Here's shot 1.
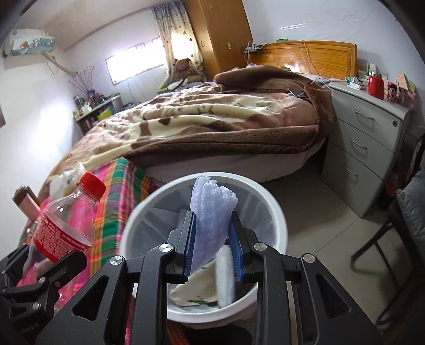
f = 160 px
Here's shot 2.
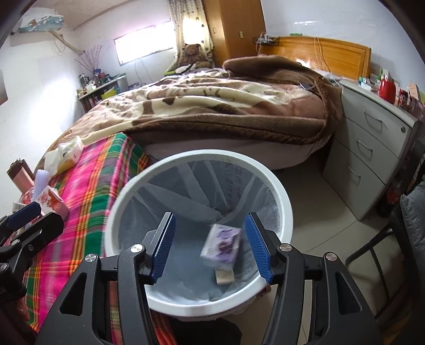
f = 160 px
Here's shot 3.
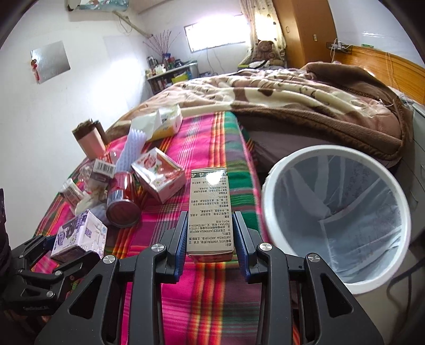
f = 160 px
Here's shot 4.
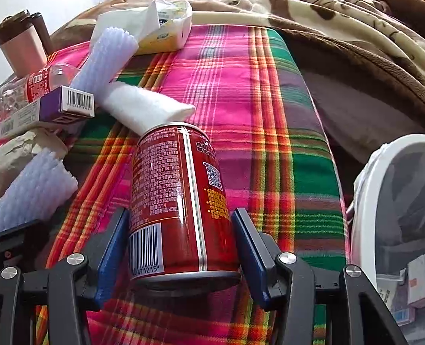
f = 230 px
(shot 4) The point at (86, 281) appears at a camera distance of 6.7 cm.
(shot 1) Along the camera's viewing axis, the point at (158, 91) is 207.9 cm out.
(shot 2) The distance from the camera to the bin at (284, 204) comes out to 17.1 cm.
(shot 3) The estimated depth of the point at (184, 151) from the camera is 32.7 cm.
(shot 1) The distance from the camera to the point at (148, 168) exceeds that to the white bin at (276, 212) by 32.4 cm.
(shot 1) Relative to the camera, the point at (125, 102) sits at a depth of 222.8 cm.
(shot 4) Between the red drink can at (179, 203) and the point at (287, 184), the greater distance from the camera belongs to the point at (287, 184).
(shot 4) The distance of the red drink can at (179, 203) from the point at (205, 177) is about 2.0 cm.
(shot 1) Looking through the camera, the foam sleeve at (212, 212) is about 10.7 cm away.
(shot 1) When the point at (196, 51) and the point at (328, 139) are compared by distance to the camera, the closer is the point at (328, 139).
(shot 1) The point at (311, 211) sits 71.2 cm from the camera.
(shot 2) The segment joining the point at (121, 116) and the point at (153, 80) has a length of 189.1 cm.
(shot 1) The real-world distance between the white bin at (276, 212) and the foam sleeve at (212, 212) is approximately 12.8 cm.
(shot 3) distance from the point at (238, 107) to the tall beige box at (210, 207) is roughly 53.9 cm
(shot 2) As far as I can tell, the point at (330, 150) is 68.3 cm from the camera.
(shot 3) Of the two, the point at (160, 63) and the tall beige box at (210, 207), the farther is the point at (160, 63).
